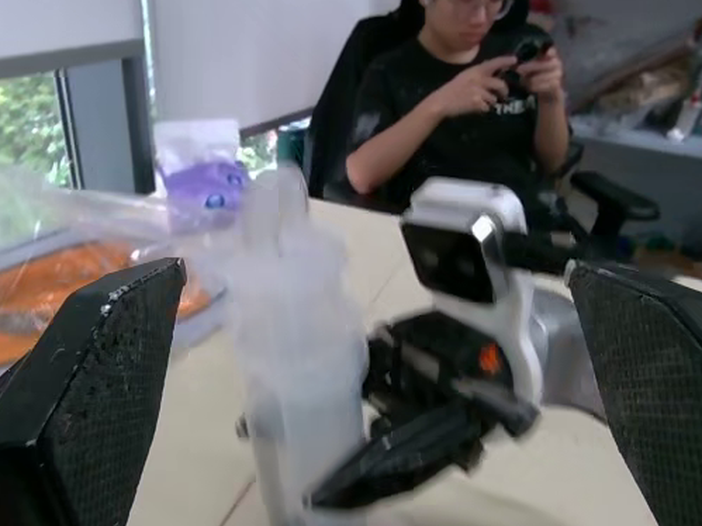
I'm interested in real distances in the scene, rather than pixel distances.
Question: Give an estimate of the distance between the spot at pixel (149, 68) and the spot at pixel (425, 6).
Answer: 56.1 cm

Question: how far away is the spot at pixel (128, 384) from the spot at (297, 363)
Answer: 10.1 cm

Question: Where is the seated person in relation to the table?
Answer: The person is sitting in a chair behind the table.

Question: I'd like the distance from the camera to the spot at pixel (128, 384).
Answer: 7.6 cm

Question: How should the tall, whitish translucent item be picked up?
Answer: Gently, around its middle, keeping it upright

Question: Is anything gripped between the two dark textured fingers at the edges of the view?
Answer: No, they look open

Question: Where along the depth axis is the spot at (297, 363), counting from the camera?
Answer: 17.6 cm

